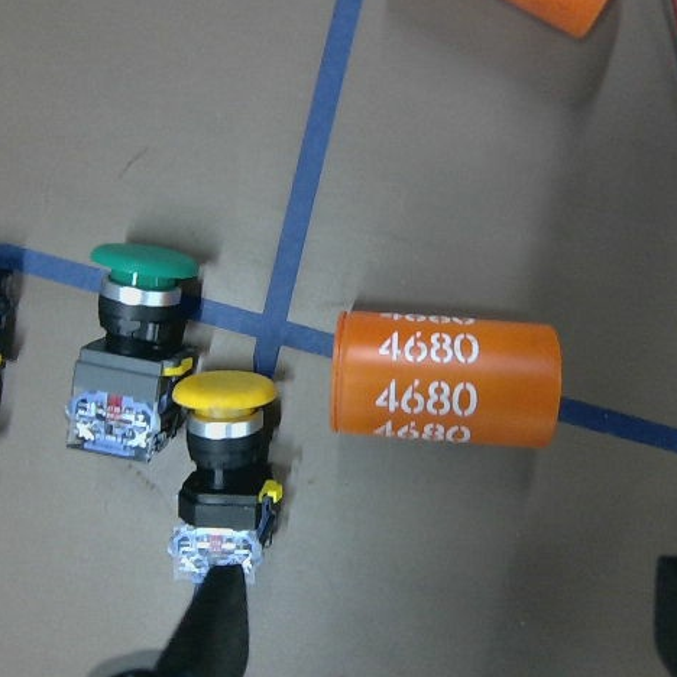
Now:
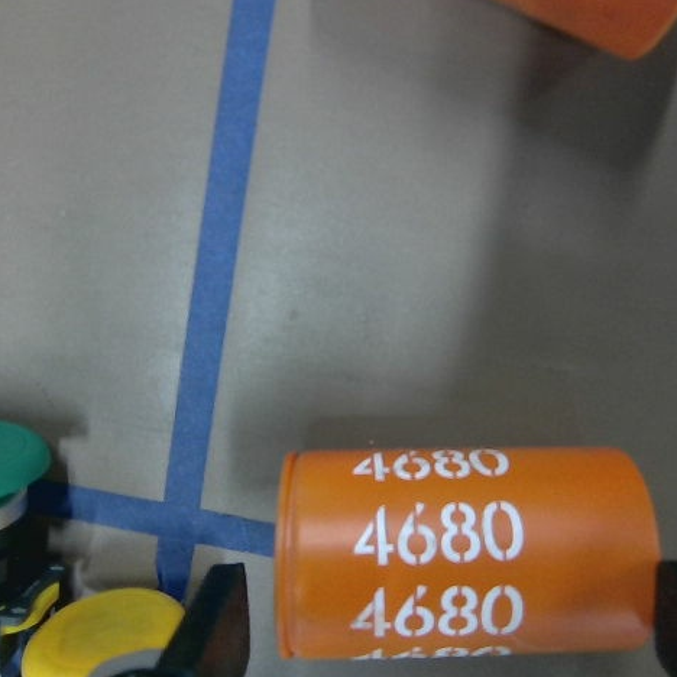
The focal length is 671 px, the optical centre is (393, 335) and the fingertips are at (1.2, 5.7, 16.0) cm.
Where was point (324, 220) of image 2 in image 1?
[384, 132]
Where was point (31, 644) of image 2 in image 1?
[178, 385]
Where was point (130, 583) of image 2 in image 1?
[235, 368]
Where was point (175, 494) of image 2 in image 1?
[271, 309]
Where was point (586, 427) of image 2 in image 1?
[539, 284]
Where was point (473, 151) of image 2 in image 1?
[483, 93]
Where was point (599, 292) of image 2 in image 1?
[556, 192]
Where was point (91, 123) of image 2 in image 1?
[242, 58]
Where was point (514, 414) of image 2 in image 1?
[494, 272]
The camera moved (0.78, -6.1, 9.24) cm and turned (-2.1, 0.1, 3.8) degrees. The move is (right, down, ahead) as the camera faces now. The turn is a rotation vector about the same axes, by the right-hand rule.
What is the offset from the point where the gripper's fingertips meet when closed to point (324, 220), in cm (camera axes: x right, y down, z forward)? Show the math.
Same point in image 1: (384, 132)
Lens distortion: small
With the camera's turn undone = (384, 132) rotated by (2.1, -0.1, -3.8) degrees = (368, 106)
Disparity in y = 106 - 220 = -114 px
Pixels from centre = 106 - 335 = -229 px
Depth = (focal length * move down - pixels from centre * move ahead) / disparity = (671 * (-6.1) - (-229) * 9.24) / (-114) = (-4093.1 - (-2115.96)) / (-114) = -1977.14 / (-114) = 17.3 cm
Right of the camera = (x - centre x) * depth / focal length = (324 - 393) * 17.3 / 671 = -1.8 cm
Down from the camera = (y - centre y) * depth / focal length = (220 - 335) * 17.3 / 671 = -3.0 cm
From the fingertips = (right, down, depth) - fingertips = (-1.8, -3.0, 17.3) - (1.2, 5.7, 16.0) = (-3.0, -8.7, 1.3) cm
Between the fingers? no
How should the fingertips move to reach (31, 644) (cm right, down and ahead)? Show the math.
Same point in image 1: (178, 385)
Lens distortion: small
With the camera's turn undone = (178, 385) rotated by (2.1, -0.1, -3.8) degrees = (180, 375)
Disparity in y = 375 - 644 = -269 px
Pixels from centre = 375 - 335 = 40 px
Depth = (focal length * move down - pixels from centre * move ahead) / disparity = (671 * (-6.1) - 40 * 9.24) / (-269) = (-4093.1 - 369.6) / (-269) = -4462.7 / (-269) = 16.6 cm
Right of the camera = (x - centre x) * depth / focal length = (31 - 393) * 16.6 / 671 = -9.0 cm
Down from the camera = (y - centre y) * depth / focal length = (644 - 335) * 16.6 / 671 = 7.6 cm
From the fingertips = (right, down, depth) - fingertips = (-9.0, 7.6, 16.6) - (1.2, 5.7, 16.0) = (-10.2, 1.9, 0.6) cm
Between the fingers? no
